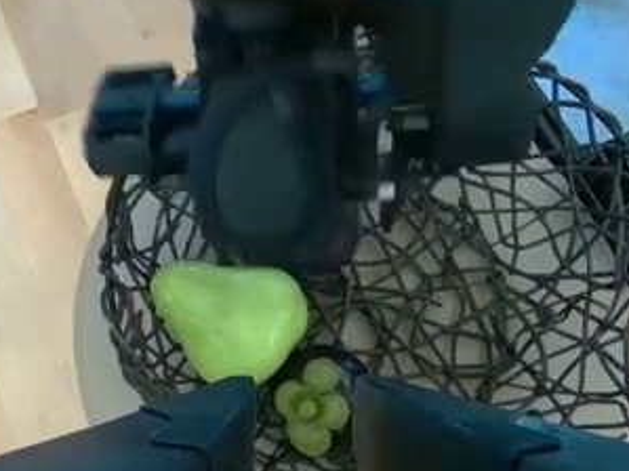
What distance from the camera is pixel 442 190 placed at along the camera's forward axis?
50.1 cm

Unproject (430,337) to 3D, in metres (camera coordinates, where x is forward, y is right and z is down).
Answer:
(0.459, 0.076, 0.069)

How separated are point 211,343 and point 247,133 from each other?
0.17m

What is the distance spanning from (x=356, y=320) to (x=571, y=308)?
137 millimetres

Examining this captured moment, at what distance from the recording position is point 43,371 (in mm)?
421

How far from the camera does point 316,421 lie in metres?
0.36

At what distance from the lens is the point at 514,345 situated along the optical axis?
1.499ft

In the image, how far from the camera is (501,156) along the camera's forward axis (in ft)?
0.92

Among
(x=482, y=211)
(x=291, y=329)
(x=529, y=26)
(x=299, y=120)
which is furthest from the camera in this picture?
(x=482, y=211)

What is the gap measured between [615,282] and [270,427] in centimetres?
25.8

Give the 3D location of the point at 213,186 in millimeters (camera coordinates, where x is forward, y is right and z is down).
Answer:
(235, -35, -17)

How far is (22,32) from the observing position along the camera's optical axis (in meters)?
0.52

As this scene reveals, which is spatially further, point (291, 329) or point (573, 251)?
point (573, 251)

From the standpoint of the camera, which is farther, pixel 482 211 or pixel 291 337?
pixel 482 211

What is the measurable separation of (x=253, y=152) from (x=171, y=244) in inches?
8.24

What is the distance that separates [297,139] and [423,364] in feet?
0.86

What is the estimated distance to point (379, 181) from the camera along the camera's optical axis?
0.845 feet

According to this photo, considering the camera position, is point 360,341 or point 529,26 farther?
point 360,341

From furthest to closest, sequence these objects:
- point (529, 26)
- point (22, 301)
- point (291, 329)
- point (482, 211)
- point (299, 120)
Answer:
point (482, 211) > point (22, 301) > point (291, 329) > point (299, 120) > point (529, 26)

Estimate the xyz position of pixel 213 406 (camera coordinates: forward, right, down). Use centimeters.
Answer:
(8.6, -1.3, 2.2)

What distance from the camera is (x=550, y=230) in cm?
48.1

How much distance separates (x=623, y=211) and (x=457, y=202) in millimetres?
109

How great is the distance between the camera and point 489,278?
47.8cm
